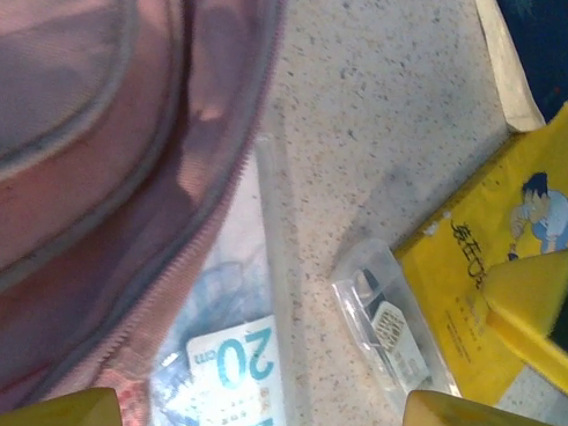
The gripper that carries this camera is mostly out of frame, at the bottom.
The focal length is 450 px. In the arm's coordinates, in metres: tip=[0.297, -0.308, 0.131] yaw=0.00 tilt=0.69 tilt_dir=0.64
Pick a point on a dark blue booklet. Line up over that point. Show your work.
Dark blue booklet: pixel (561, 23)
Spot straight below the gripper: (110, 308)
Error right in the picture ≈ 0.316 m
Error up in the picture ≈ 0.175 m
Picture right, in the arm's axes = (cos(yaw), sin(yaw)) = (cos(0.00), sin(0.00)) = (1.000, 0.000)
Picture up, in the arm's axes = (-sin(yaw), cos(yaw)) = (0.000, 1.000)
Move = error right · picture right + error up · picture up = 0.316 · (1.000, 0.000) + 0.175 · (0.000, 1.000) = (0.316, 0.175) m
New position = tip + move = (0.297, -0.308) + (0.316, 0.175) = (0.613, -0.133) m
Length of the move = √(0.316² + 0.175²) = 0.361 m
Lined up before moving (within 0.02 m)? 0.361 ≥ 0.02, so no
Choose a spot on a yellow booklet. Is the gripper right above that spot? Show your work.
Yellow booklet: pixel (486, 215)
Spot straight below the gripper: (110, 308)
Error right in the picture ≈ 0.244 m
Error up in the picture ≈ 0.038 m
Picture right, in the arm's axes = (cos(yaw), sin(yaw)) = (cos(0.00), sin(0.00)) = (1.000, 0.000)
Picture up, in the arm's axes = (-sin(yaw), cos(yaw)) = (0.000, 1.000)
Move = error right · picture right + error up · picture up = 0.244 · (1.000, 0.000) + 0.038 · (0.000, 1.000) = (0.244, 0.038) m
New position = tip + move = (0.297, -0.308) + (0.244, 0.038) = (0.541, -0.270) m
Length of the move = √(0.244² + 0.038²) = 0.247 m
Lined up (within 0.02 m)? 0.247 ≥ 0.02, so no
